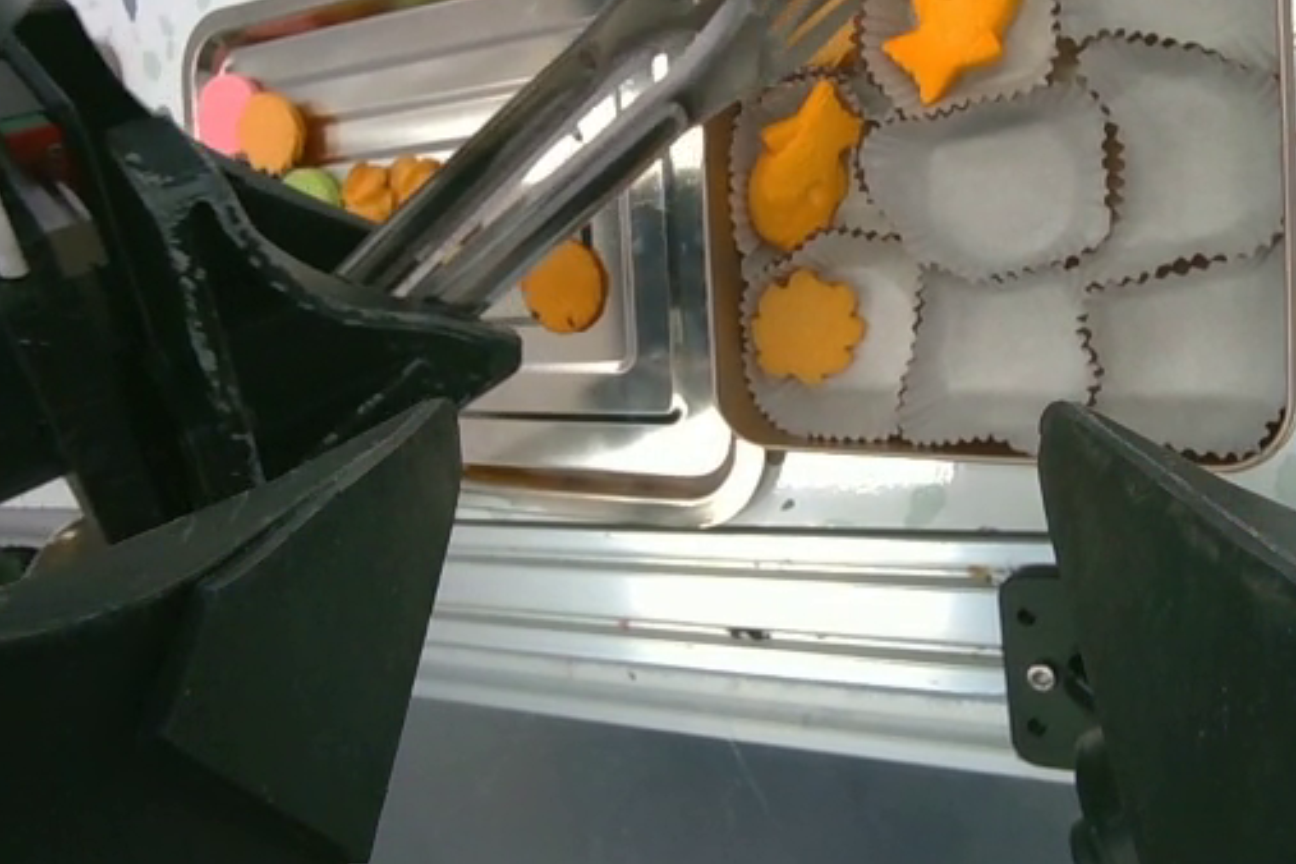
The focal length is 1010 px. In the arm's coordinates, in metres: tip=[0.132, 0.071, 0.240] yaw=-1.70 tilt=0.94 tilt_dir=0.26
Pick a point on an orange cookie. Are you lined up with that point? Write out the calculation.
Orange cookie: pixel (563, 292)
Where the gripper would land if lowered straight down: (1057, 338)
Gap right in the image ~ -0.213 m
Gap up in the image ~ 0.015 m
Image right, in the arm's axes = (cos(yaw), sin(yaw)) = (cos(-1.70), sin(-1.70)) = (-0.129, -0.992)
Image up, in the arm's axes = (-sin(yaw), cos(yaw)) = (0.992, -0.129)
Move = gap right * image right + gap up * image up = -0.213 * (-0.129, -0.992) + 0.015 * (0.992, -0.129) = (0.042, 0.209) m
Target = tip + move = (0.132, 0.071) + (0.042, 0.209) = (0.174, 0.280) m
Length of the move = sqrt(0.042**2 + 0.209**2) = 0.213 m
Lined up (within 0.02 m)? 0.213 >= 0.02, so no
